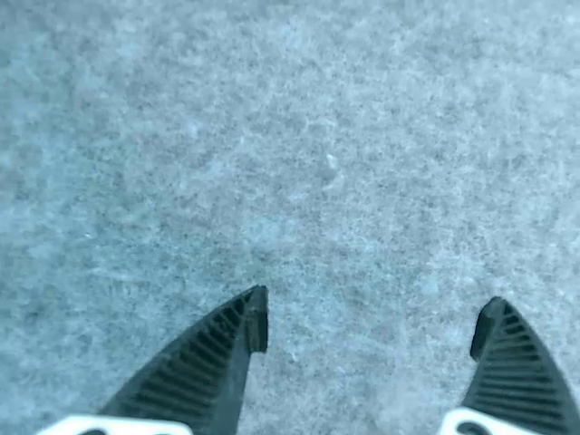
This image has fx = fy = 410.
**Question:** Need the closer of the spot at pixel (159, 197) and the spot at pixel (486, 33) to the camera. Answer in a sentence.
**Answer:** Between the spot at pixel (159, 197) and the spot at pixel (486, 33), the one closer to the camera is the spot at pixel (159, 197).

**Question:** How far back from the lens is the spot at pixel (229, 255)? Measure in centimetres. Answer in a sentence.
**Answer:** The spot at pixel (229, 255) lies at roughly 13.1 cm from the camera.

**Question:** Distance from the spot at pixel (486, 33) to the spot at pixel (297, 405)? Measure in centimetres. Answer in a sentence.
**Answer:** Measured point to point, the spot at pixel (297, 405) and the spot at pixel (486, 33) are 14.9 cm apart.

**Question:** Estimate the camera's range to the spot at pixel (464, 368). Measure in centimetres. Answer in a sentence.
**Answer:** Along the camera's viewing axis, the spot at pixel (464, 368) is 13.6 cm out.

